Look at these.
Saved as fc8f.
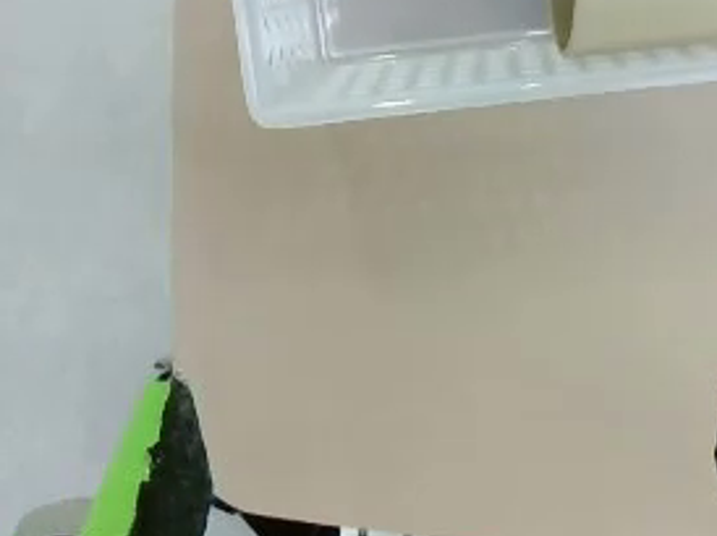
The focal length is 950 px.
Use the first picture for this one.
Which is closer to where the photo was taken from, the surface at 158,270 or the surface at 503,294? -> The surface at 503,294
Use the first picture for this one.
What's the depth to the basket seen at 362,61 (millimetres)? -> 378 millimeters
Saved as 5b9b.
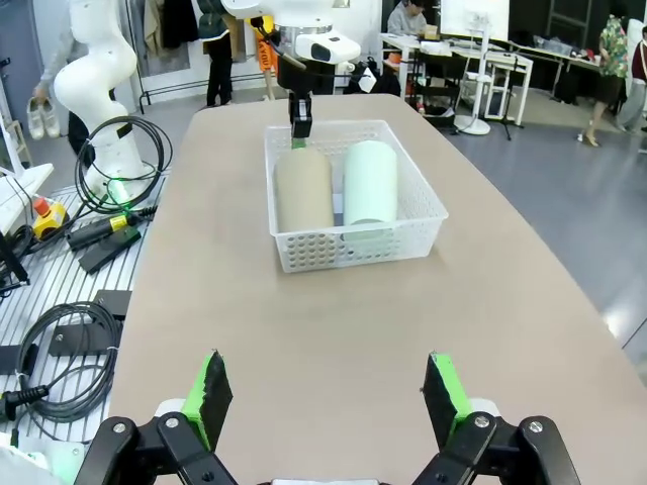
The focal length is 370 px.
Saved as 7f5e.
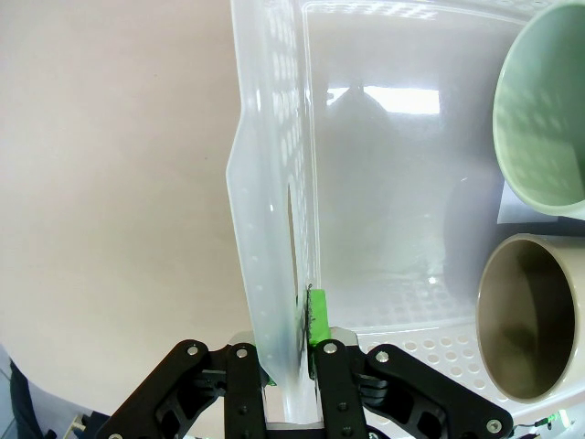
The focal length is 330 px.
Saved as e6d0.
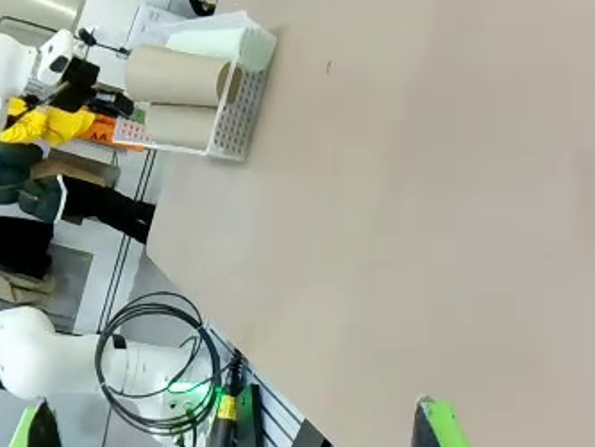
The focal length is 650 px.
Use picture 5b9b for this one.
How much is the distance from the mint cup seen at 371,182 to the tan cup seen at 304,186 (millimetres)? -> 85 millimeters
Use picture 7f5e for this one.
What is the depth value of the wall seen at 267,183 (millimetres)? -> 90 millimeters
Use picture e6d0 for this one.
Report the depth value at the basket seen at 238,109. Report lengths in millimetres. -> 890 millimeters
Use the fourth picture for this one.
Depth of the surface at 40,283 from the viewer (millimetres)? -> 3955 millimeters
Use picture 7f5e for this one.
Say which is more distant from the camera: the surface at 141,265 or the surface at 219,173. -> The surface at 141,265
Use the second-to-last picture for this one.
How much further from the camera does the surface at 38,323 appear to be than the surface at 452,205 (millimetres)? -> 82 millimeters
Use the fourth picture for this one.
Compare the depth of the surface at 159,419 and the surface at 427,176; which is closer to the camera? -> The surface at 427,176
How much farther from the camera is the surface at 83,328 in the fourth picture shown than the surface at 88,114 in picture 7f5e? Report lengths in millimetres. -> 4182 millimeters
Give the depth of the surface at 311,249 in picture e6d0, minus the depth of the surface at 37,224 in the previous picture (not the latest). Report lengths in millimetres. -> 472 millimeters
